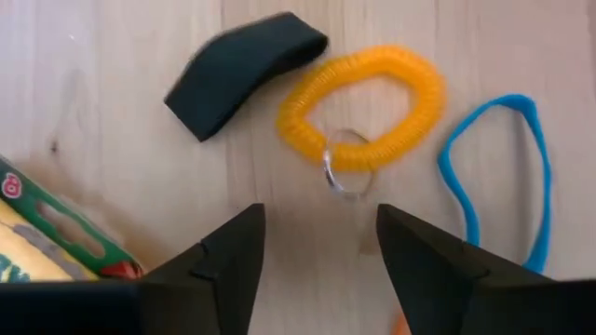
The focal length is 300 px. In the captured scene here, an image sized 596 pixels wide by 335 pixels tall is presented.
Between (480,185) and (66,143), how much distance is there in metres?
0.158

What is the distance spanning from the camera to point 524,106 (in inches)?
4.41

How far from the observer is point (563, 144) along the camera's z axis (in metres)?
0.115

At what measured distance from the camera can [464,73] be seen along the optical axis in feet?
0.380

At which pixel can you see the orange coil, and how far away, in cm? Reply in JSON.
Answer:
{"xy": [366, 110], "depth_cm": 11.5}

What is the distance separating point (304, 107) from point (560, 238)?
4.28 inches

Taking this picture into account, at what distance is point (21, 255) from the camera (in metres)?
0.103

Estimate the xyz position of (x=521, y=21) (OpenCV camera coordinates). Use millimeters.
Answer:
(88, -56, 117)

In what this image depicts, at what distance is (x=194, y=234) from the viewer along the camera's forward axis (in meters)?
0.113

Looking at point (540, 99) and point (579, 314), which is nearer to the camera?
point (579, 314)

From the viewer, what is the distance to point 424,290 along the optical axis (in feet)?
0.250

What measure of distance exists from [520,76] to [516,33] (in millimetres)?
17

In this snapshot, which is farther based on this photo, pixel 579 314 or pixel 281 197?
pixel 281 197

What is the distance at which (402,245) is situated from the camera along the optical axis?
0.086m

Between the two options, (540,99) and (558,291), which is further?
(540,99)

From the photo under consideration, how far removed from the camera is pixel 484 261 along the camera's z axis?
6.5 cm

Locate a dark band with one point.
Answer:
[244, 72]

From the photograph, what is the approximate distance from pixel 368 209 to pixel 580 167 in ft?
0.273

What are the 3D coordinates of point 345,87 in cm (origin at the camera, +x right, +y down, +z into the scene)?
(1.9, -3.0, 11.5)
